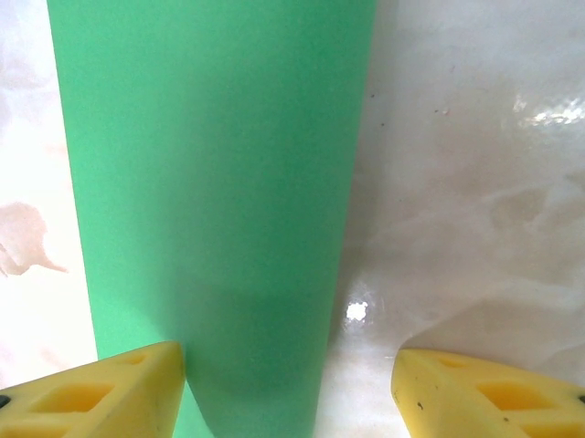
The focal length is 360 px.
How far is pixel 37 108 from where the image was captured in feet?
0.33

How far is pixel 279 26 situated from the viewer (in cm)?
6.3

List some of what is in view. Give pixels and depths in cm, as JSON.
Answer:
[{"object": "sheet", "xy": [211, 182], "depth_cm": 7.6}]

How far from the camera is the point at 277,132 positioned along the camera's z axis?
0.225 ft

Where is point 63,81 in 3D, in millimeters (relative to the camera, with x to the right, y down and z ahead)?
(-55, -34, 86)

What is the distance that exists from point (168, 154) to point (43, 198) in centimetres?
6.2

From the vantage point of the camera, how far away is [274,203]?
0.07 meters

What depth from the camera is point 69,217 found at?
0.361ft

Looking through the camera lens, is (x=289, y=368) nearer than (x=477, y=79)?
No

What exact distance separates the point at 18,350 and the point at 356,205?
149 millimetres

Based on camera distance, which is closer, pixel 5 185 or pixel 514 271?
pixel 514 271

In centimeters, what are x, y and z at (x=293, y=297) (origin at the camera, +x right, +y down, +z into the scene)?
(0.0, 1.7, 8.0)

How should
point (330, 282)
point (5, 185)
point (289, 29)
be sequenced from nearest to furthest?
point (289, 29), point (330, 282), point (5, 185)

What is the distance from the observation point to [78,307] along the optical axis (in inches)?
4.80

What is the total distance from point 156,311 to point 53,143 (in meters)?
0.06

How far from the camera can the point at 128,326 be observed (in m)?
0.10

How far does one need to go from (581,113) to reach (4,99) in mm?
142

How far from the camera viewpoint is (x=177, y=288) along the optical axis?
8.8 cm
